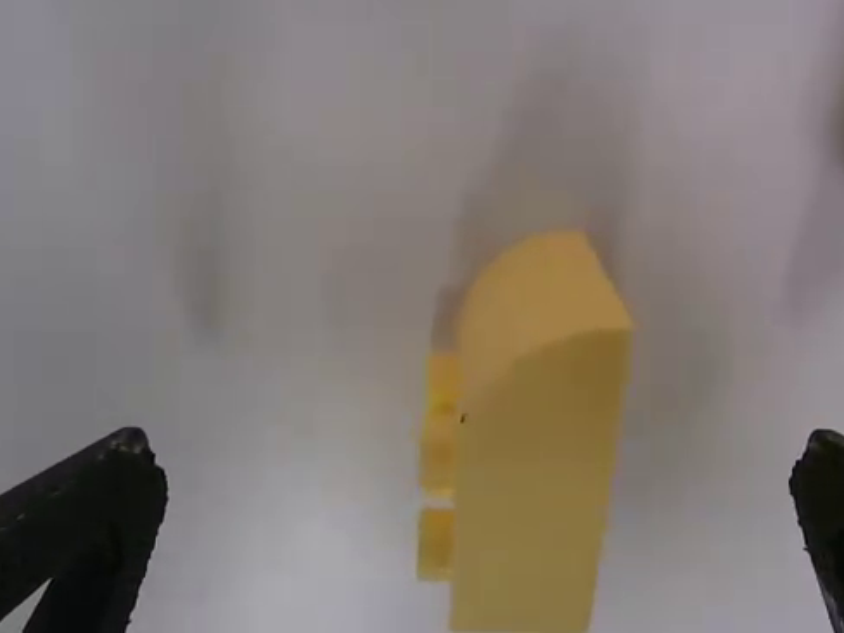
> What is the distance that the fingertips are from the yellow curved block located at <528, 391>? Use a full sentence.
From the fingertips, the distance to the yellow curved block located at <528, 391> comes to 0.027 m.
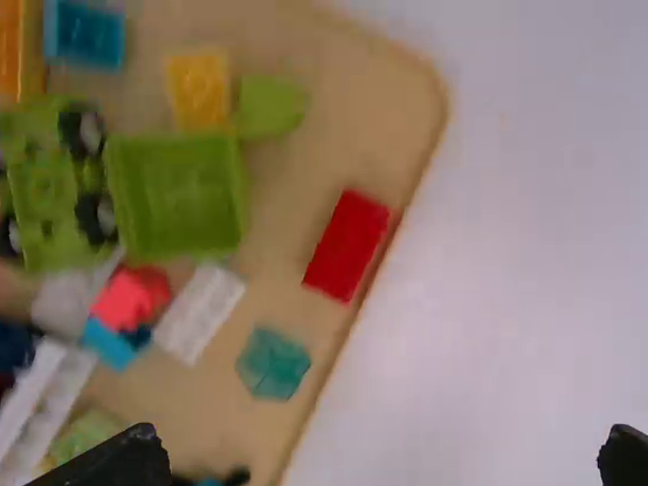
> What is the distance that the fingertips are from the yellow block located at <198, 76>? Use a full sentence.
From the fingertips, the distance to the yellow block located at <198, 76> comes to 0.232 m.
